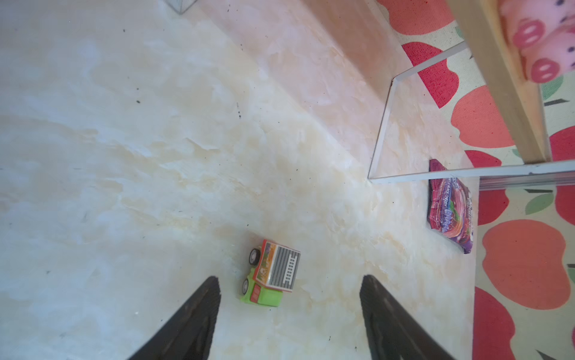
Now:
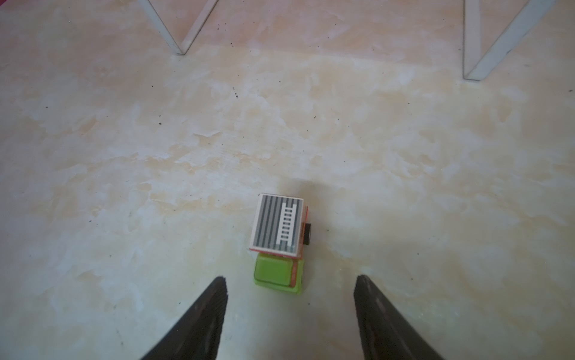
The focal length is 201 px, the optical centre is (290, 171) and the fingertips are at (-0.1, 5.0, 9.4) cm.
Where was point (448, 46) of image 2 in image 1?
[368, 153]
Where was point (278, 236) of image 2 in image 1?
[284, 278]
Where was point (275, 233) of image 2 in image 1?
[282, 275]
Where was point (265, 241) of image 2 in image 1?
[276, 280]
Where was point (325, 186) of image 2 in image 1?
[293, 227]
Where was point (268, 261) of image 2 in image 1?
[269, 291]
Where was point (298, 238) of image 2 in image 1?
[294, 280]
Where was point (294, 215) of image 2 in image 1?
[295, 264]
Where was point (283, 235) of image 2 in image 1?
[287, 277]
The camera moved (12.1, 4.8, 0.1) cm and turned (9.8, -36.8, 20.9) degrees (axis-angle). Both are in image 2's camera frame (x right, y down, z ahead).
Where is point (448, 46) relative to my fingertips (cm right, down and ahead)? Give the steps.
Same point in image 1: (368, 153)
Lens distortion: small
Corrected for the turn = (368, 153) rotated by (-9.8, 36.8, -20.9) degrees = (583, 108)
Disparity in x = 583 - 448 = 135 px
Pixels from centre = 583 - 290 = 293 px
Depth = (focal length * move right - pixels from centre * move ahead) / disparity = (201 * 12.1 - 293 * 0.1) / 135 = (2432.1 - 29.3) / 135 = 2402.8 / 135 = 17.8 cm
Right of the camera ~ 14.0 cm
Down from the camera ~ -10.4 cm
From the fingertips = (right, down, depth) - fingertips = (14.0, -10.4, 17.8) - (-0.1, 5.0, 9.4) = (14.1, -15.4, 8.4) cm
Is that point where the fingertips would close? no
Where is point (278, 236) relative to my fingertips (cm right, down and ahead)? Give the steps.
Same point in image 1: (284, 278)
Lens distortion: small
Corrected for the turn = (284, 278) rotated by (-9.8, 36.8, -20.9) degrees = (514, 336)
Disparity in x = 514 - 278 = 236 px
Pixels from centre = 514 - 290 = 224 px
Depth = (focal length * move right - pixels from centre * move ahead) / disparity = (201 * 12.1 - 224 * 0.1) / 236 = (2432.1 - 22.4) / 236 = 2409.7 / 236 = 10.2 cm
Right of the camera ~ -0.6 cm
Down from the camera ~ 3.1 cm
From the fingertips = (right, down, depth) - fingertips = (-0.6, 3.1, 10.2) - (-0.1, 5.0, 9.4) = (-0.5, -1.9, 0.8) cm
Is that point where the fingertips would close? no
